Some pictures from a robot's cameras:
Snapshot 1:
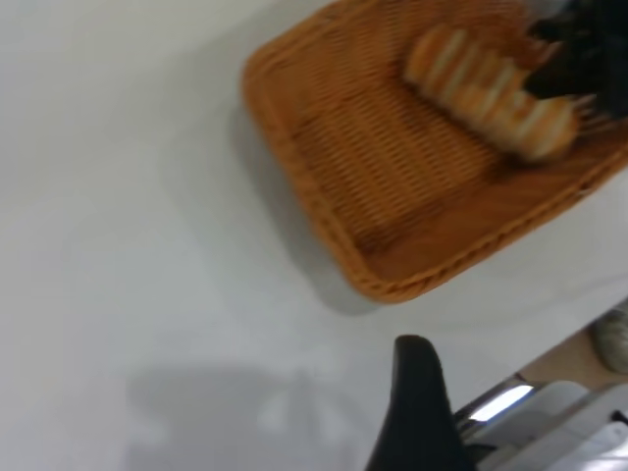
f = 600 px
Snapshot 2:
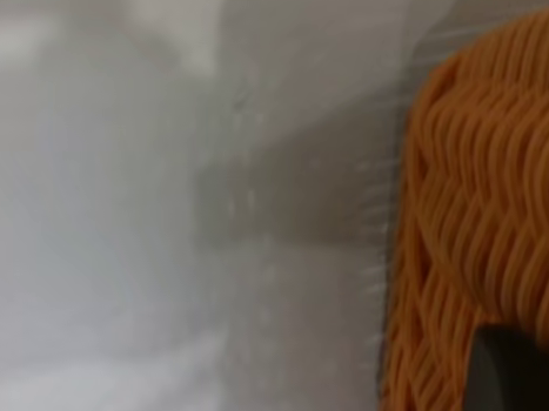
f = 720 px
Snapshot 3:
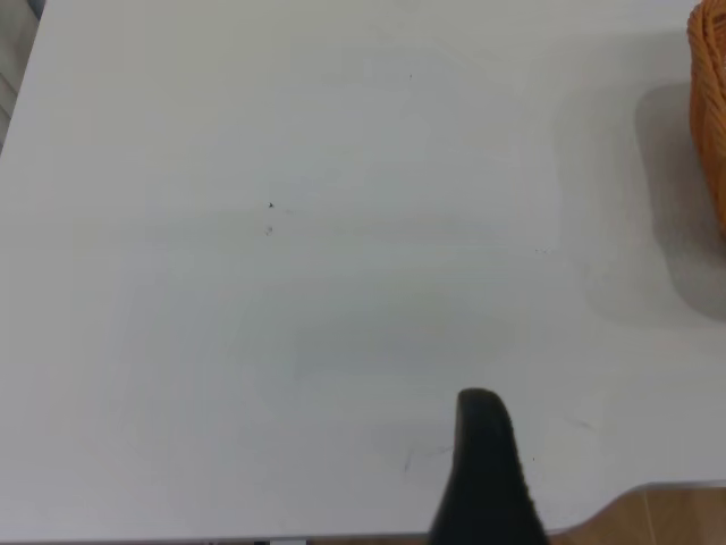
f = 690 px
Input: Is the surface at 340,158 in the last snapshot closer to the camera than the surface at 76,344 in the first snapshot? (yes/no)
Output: no
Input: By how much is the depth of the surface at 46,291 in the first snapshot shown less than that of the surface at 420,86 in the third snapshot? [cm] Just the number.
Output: 11.1
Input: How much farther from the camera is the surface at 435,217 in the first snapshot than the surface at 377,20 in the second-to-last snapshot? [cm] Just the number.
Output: 32.1
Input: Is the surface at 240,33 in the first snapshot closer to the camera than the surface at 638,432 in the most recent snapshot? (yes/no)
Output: no
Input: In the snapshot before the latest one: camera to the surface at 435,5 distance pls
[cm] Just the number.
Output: 17.9
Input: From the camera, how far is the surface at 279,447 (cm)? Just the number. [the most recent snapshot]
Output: 43.2
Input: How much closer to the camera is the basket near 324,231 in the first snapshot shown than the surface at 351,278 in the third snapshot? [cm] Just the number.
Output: 9.1
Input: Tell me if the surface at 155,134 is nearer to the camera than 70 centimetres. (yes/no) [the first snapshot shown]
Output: yes
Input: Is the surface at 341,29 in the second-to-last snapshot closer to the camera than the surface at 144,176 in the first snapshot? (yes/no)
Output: yes
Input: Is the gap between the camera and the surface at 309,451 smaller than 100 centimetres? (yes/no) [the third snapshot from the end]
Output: yes
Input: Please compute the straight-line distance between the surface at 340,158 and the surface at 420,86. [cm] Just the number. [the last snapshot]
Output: 9.3
